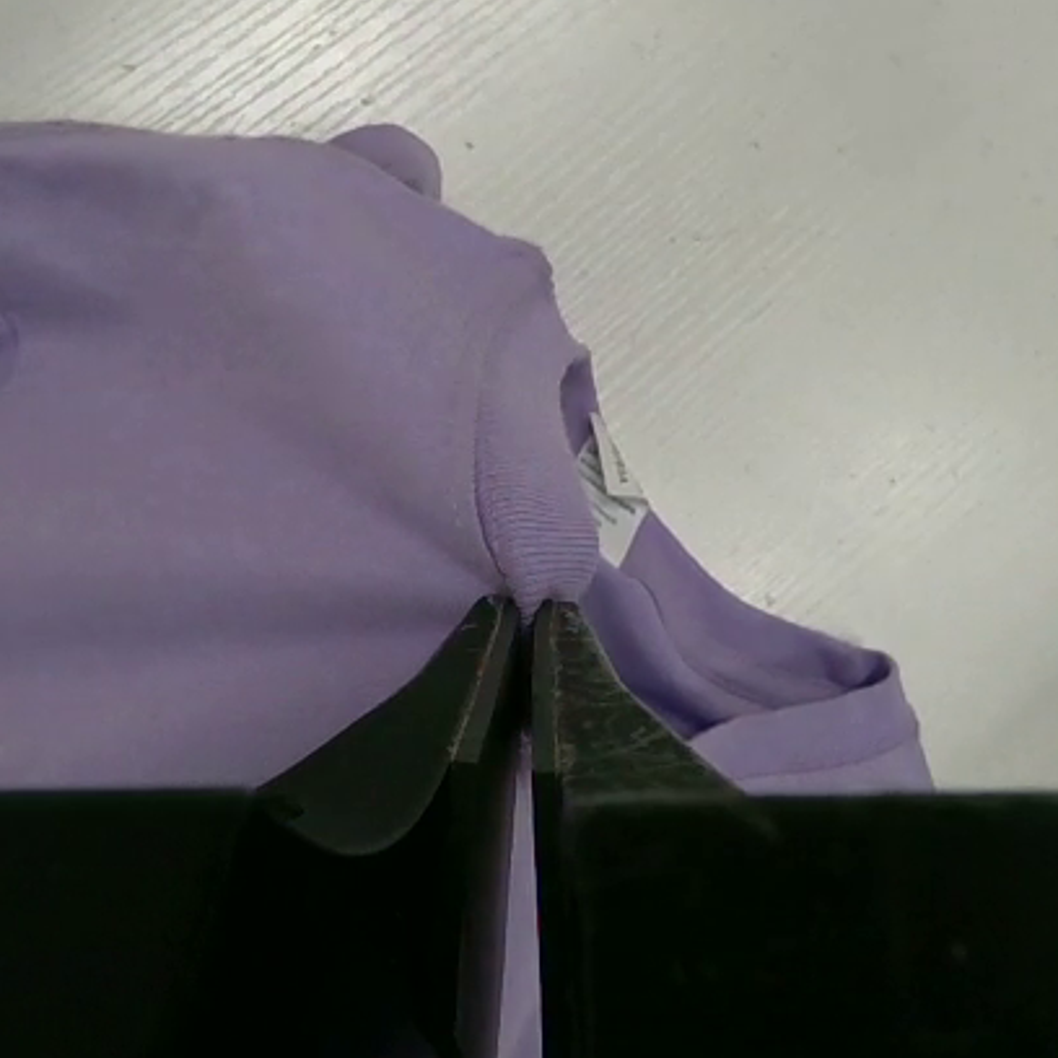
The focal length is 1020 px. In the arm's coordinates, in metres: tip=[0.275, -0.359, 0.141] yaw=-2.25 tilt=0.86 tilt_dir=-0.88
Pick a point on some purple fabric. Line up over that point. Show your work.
Purple fabric: pixel (138, 442)
Going straight down, the gripper lands at: (433, 547)
Offset right in the picture ≈ -0.067 m
Offset up in the picture ≈ 0.028 m
Picture right, in the arm's axes = (cos(yaw), sin(yaw)) = (cos(-2.25), sin(-2.25)) = (-0.628, -0.778)
Picture up, in the arm's axes = (-sin(yaw), cos(yaw)) = (0.778, -0.628)
Move = offset right × picture right + offset up × picture up = -0.067 × (-0.628, -0.778) + 0.028 × (0.778, -0.628) = (0.064, 0.035) m
Goal = tip + move = (0.275, -0.359) + (0.064, 0.035) = (0.339, -0.324) m
Length of the move = √(0.064² + 0.035²) = 0.073 m
Already lined up (within 0.02 m)? 0.073 ≥ 0.02, so no
